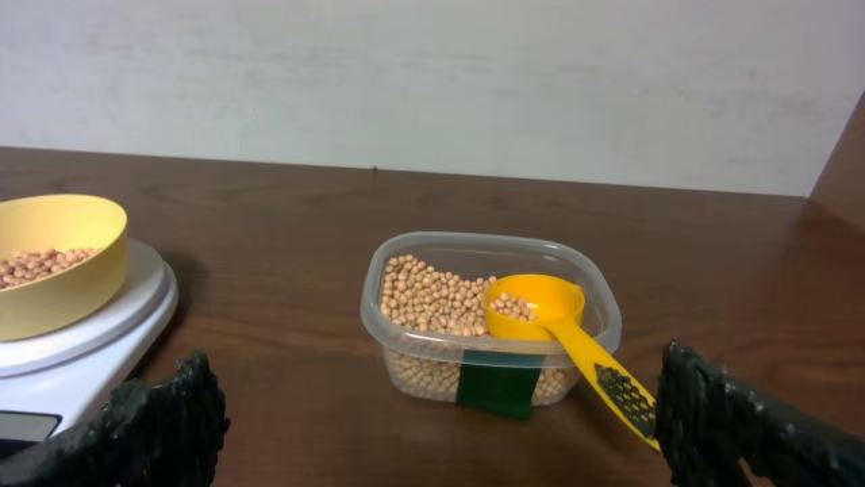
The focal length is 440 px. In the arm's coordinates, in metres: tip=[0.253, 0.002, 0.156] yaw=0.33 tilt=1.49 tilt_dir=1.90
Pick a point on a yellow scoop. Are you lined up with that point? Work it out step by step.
Yellow scoop: pixel (557, 299)
Spot straight below the gripper: below the picture
Offset right in the picture ≈ 0.091 m
Offset up in the picture ≈ 0.174 m
Picture right, in the arm's axes = (cos(yaw), sin(yaw)) = (cos(0.33), sin(0.33)) = (0.946, 0.324)
Picture up, in the arm's axes = (-sin(yaw), cos(yaw)) = (-0.324, 0.946)
Move = offset right × picture right + offset up × picture up = 0.091 × (0.946, 0.324) + 0.174 × (-0.324, 0.946) = (0.030, 0.194) m
Target = tip + move = (0.253, 0.002) + (0.030, 0.194) = (0.283, 0.196) m
Length of the move = √(0.030² + 0.194²) = 0.196 m
Lined up (within 0.02 m)? 0.196 ≥ 0.02, so no
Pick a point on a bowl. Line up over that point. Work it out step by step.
Bowl: pixel (61, 222)
Spot straight below the gripper: below the picture
Offset right in the picture ≈ -0.267 m
Offset up in the picture ≈ 0.217 m
Picture right, in the arm's axes = (cos(yaw), sin(yaw)) = (cos(0.33), sin(0.33)) = (0.946, 0.324)
Picture up, in the arm's axes = (-sin(yaw), cos(yaw)) = (-0.324, 0.946)
Move = offset right × picture right + offset up × picture up = -0.267 × (0.946, 0.324) + 0.217 × (-0.324, 0.946) = (-0.323, 0.119) m
Target = tip + move = (0.253, 0.002) + (-0.323, 0.119) = (-0.070, 0.121) m
Length of the move = √((-0.323)² + 0.119²) = 0.344 m
Lined up before the move (within 0.02 m)? 0.344 ≥ 0.02, so no
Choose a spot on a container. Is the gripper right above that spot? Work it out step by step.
Container: pixel (427, 356)
Spot straight below the gripper: below the picture
Offset right in the picture ≈ 0.004 m
Offset up in the picture ≈ 0.114 m
Picture right, in the arm's axes = (cos(yaw), sin(yaw)) = (cos(0.33), sin(0.33)) = (0.946, 0.324)
Picture up, in the arm's axes = (-sin(yaw), cos(yaw)) = (-0.324, 0.946)
Move = offset right × picture right + offset up × picture up = 0.004 × (0.946, 0.324) + 0.114 × (-0.324, 0.946) = (-0.033, 0.109) m
Target = tip + move = (0.253, 0.002) + (-0.033, 0.109) = (0.220, 0.111) m
Length of the move = √((-0.033)² + 0.109²) = 0.114 m
Lined up (within 0.02 m)? 0.114 ≥ 0.02, so no
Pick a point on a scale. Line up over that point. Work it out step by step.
Scale: pixel (64, 365)
Spot straight below the gripper: below the picture
Offset right in the picture ≈ -0.217 m
Offset up in the picture ≈ 0.127 m
Picture right, in the arm's axes = (cos(yaw), sin(yaw)) = (cos(0.33), sin(0.33)) = (0.946, 0.324)
Picture up, in the arm's axes = (-sin(yaw), cos(yaw)) = (-0.324, 0.946)
Move = offset right × picture right + offset up × picture up = -0.217 × (0.946, 0.324) + 0.127 × (-0.324, 0.946) = (-0.246, 0.050) m
Target = tip + move = (0.253, 0.002) + (-0.246, 0.050) = (0.007, 0.052) m
Length of the move = √((-0.246)² + 0.050²) = 0.251 m
Lined up before the move (within 0.02 m)? 0.251 ≥ 0.02, so no
